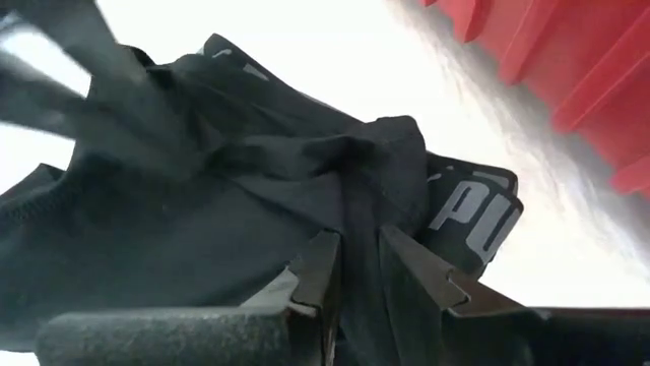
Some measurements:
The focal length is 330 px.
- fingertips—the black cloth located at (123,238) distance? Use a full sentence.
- From the fingertips, the distance to the black cloth located at (123,238) comes to 9.5 cm.
